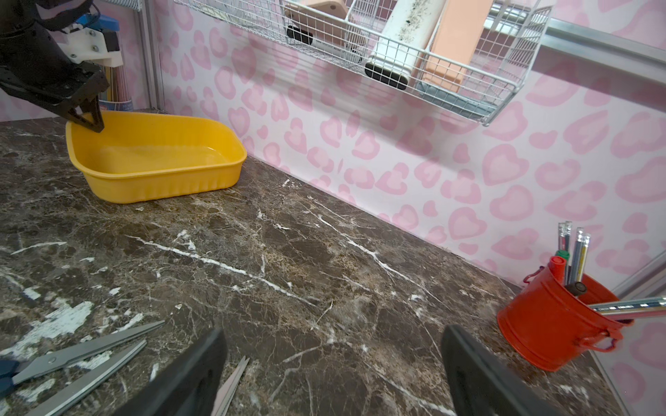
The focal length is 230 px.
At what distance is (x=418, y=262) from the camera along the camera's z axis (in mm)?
448

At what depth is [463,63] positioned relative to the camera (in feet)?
0.902

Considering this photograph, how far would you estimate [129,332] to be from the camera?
0.231m

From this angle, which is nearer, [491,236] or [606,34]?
[606,34]

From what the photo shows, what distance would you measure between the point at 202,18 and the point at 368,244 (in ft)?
2.068

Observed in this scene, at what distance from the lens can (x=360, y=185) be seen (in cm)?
56.3

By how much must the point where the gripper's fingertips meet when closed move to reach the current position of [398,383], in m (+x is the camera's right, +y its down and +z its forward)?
(0.077, 0.136, 0.171)

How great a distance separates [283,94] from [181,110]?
1.160ft

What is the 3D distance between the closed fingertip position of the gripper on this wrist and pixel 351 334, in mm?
226

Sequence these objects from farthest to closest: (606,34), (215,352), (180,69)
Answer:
(180,69)
(606,34)
(215,352)

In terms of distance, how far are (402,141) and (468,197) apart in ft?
0.573

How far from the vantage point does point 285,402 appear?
0.225 metres

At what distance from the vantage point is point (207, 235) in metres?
0.361

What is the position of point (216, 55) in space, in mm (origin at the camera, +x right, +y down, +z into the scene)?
(-283, -355, 580)

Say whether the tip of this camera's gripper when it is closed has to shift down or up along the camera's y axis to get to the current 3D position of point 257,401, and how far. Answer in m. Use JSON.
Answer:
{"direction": "down", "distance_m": 0.119}

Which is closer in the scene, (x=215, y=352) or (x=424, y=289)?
(x=215, y=352)

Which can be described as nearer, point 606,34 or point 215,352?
point 215,352

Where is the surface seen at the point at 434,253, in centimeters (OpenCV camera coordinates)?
(21.7, 8.7, 48.7)

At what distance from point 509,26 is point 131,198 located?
2.025ft

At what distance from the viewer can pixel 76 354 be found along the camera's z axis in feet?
0.683

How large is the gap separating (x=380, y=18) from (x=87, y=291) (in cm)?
53.8

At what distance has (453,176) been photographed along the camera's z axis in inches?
18.89

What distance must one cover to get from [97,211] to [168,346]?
0.242m

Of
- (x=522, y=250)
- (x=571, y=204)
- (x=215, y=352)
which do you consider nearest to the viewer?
(x=215, y=352)

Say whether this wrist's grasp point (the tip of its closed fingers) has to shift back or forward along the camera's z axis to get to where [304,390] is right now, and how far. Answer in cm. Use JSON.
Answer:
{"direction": "forward", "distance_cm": 14.1}

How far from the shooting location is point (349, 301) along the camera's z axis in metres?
0.336

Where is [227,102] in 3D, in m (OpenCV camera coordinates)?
(-0.274, -0.263, 0.618)
